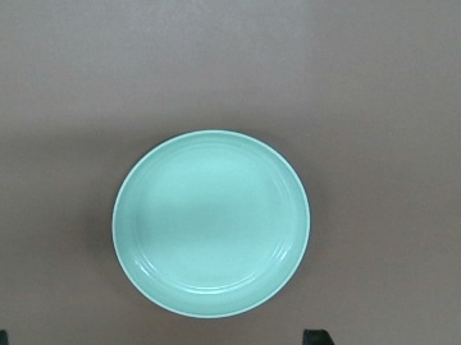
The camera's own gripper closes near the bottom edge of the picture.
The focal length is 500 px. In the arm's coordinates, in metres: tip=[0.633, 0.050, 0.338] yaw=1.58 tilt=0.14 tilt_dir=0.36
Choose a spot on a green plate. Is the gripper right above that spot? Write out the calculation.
Green plate: at (210, 224)
Going straight down, the gripper lands at: (161, 146)
Gap right in the image: about 0.049 m
Gap up in the image: about -0.088 m
Image right, in the arm's axes = (cos(yaw), sin(yaw)) = (cos(1.58), sin(1.58)) = (-0.009, 1.000)
Image up, in the arm's axes = (-sin(yaw), cos(yaw)) = (-1.000, -0.009)
Move = gap right * image right + gap up * image up = 0.049 * (-0.009, 1.000) + (-0.088) * (-1.000, -0.009) = (0.088, 0.050) m
Goal = tip + move = (0.633, 0.050) + (0.088, 0.050) = (0.721, 0.100) m
Length of the move = sqrt(0.088^2 + 0.050^2) = 0.101 m
Lined up (within 0.02 m)? 0.101 >= 0.02, so no
